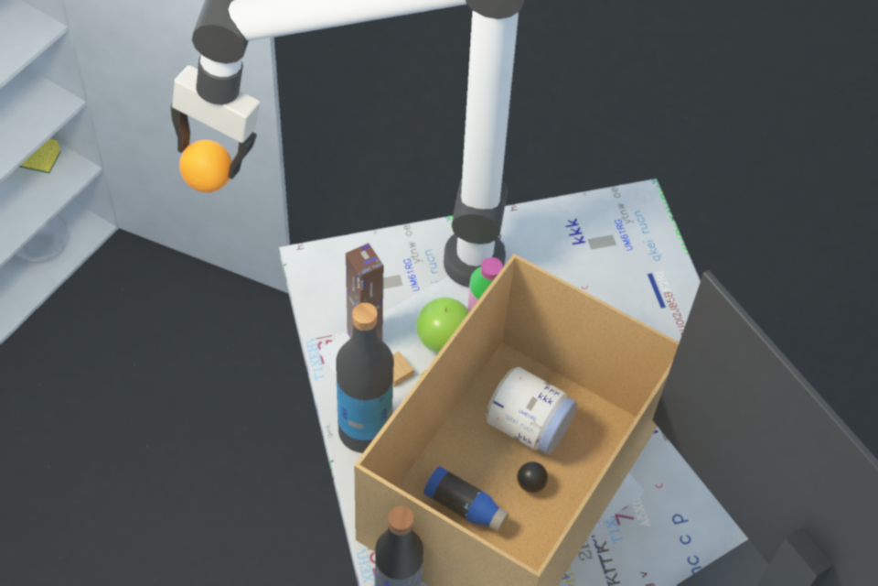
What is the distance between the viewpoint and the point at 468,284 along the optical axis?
2.132 metres

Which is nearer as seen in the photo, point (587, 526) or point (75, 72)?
point (587, 526)

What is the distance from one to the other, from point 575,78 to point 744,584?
6.471 ft

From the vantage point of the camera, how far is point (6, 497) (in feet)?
9.579

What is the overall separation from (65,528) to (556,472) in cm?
131.5

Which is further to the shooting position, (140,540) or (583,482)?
(140,540)

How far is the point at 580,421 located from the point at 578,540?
0.747 feet

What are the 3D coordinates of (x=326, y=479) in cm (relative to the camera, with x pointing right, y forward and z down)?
(-23.6, 297.3, 38.8)

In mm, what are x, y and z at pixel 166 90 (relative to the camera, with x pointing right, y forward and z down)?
(-533, 2793, -397)

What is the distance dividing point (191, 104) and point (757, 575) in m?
0.997

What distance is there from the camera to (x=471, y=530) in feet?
6.306

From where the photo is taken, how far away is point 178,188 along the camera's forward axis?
120.49 inches

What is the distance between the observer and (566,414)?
76.03 inches

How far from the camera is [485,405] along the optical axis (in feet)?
6.661

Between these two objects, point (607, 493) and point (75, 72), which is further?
point (75, 72)

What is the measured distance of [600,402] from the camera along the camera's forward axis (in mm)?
2041

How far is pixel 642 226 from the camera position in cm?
222.3
